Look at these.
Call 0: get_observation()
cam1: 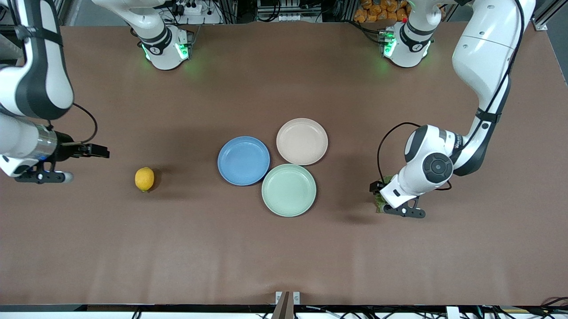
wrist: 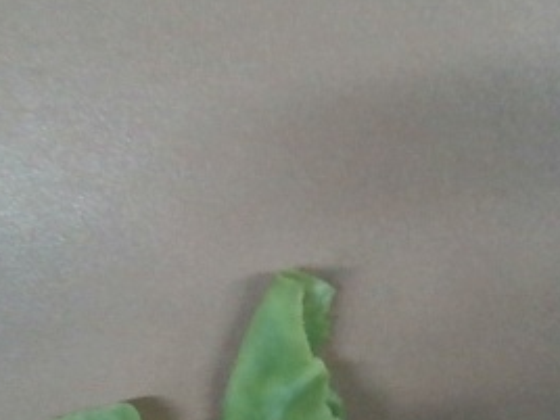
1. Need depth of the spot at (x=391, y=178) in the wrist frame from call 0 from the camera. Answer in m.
0.194 meters
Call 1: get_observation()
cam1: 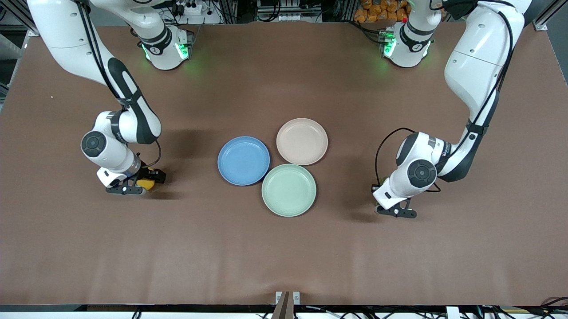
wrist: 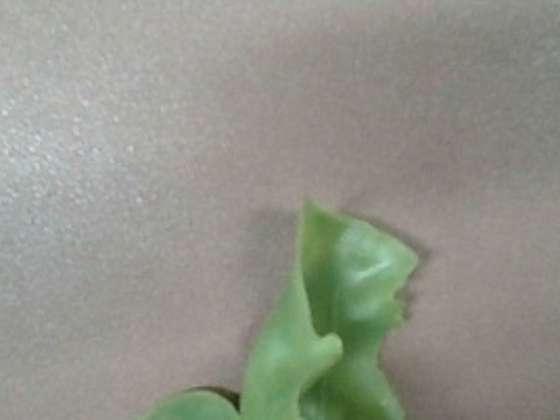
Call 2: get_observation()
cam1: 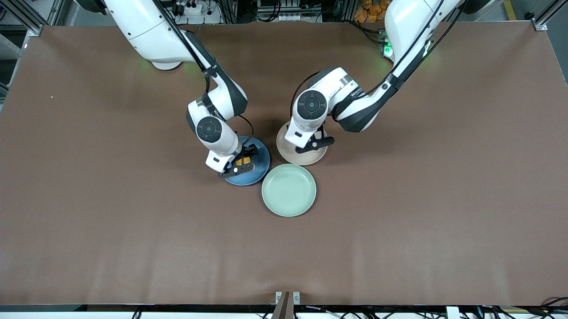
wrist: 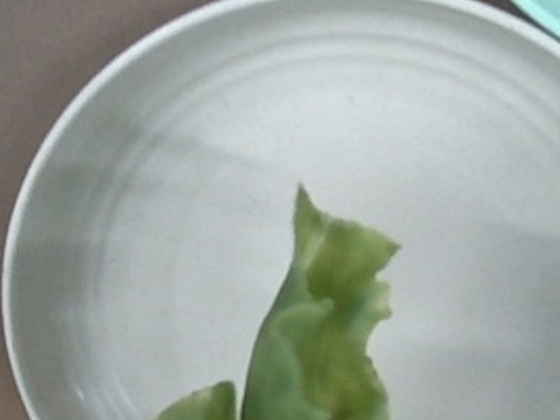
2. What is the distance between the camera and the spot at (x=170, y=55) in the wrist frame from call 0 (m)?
0.194 meters
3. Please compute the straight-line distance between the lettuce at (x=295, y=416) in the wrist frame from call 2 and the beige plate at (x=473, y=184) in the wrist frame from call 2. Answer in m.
0.119 meters
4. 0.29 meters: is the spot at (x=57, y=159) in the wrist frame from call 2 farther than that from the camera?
No
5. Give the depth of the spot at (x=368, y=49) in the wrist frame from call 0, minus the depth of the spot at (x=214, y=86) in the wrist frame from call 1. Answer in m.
0.050 meters
